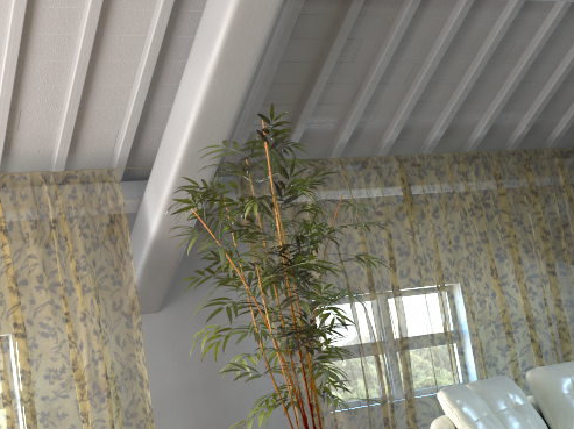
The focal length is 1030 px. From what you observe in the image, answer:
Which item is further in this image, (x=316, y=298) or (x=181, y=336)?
(x=181, y=336)

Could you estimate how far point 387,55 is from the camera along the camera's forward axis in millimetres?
7185

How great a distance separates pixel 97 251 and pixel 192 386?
5.37m

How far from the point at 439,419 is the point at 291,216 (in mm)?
7786

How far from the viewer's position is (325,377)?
5.61 m

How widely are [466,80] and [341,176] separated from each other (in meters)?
5.07

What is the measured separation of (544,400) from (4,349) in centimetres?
828

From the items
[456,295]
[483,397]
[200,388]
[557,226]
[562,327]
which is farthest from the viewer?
[562,327]

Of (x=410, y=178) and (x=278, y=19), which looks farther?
(x=410, y=178)

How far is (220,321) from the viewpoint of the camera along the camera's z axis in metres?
8.05

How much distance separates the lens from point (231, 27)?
5737 millimetres

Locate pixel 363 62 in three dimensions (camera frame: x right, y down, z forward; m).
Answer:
(0.54, -1.06, 7.26)

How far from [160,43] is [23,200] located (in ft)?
23.1

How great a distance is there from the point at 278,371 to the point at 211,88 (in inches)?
66.8

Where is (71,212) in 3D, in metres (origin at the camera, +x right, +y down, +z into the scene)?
(-2.65, -0.02, 12.77)

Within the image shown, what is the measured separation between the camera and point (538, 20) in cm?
755

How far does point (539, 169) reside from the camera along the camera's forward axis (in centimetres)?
1352

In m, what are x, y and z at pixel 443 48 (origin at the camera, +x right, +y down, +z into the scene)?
(1.10, -1.17, 7.33)

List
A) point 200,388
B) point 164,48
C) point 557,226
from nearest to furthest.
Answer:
point 164,48
point 200,388
point 557,226

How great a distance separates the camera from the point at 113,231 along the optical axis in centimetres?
1282

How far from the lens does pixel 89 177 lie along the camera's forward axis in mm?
12970

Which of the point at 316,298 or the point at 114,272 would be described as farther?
the point at 114,272

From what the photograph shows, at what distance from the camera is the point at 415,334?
12.5 meters
